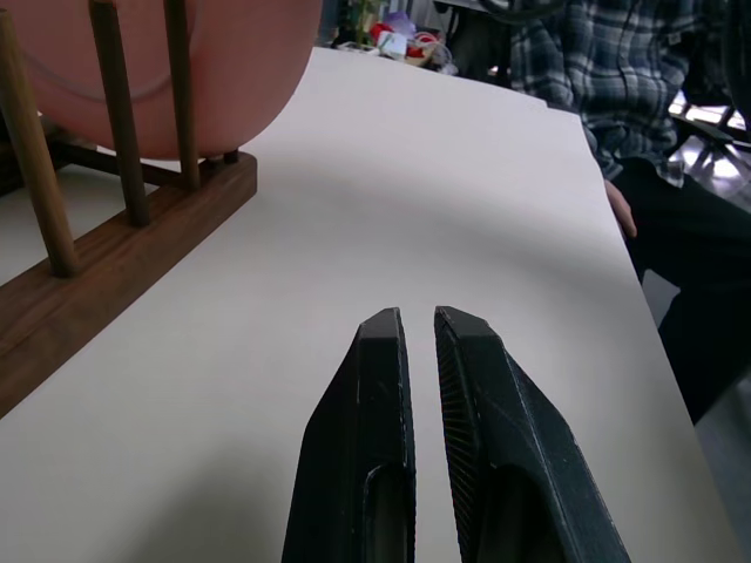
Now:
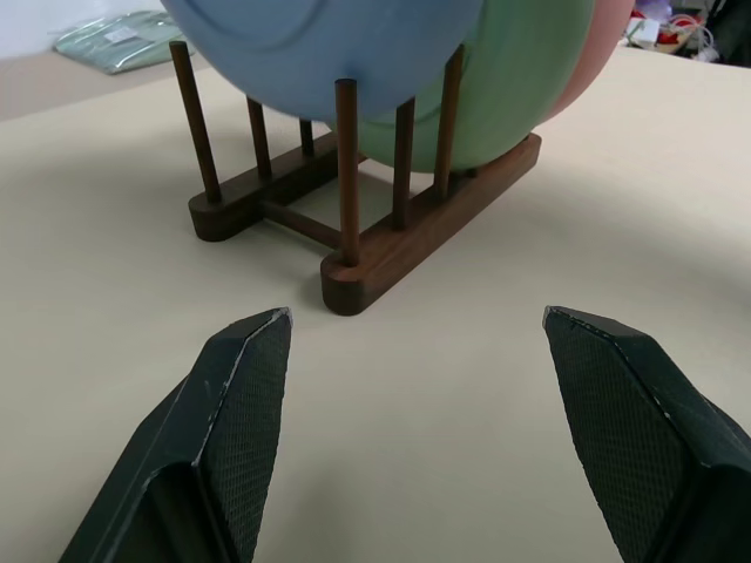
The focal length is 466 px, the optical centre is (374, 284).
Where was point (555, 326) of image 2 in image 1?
on the gripper
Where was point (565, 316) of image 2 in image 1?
on the gripper
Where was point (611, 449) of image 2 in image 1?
on the gripper
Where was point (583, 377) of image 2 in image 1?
on the gripper
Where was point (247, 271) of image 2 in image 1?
out of view
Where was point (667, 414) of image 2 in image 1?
on the gripper
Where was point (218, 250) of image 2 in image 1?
out of view
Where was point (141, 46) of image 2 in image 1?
out of view
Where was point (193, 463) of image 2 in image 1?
on the gripper
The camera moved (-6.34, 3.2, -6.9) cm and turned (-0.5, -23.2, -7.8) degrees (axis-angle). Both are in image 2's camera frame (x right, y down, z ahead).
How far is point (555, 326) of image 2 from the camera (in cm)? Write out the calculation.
In image 1: it moves with the camera, so can't triangulate
Depth by eye ≈ 10.0 cm
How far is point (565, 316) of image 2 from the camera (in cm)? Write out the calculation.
In image 1: it moves with the camera, so can't triangulate
Depth by eye ≈ 9.4 cm
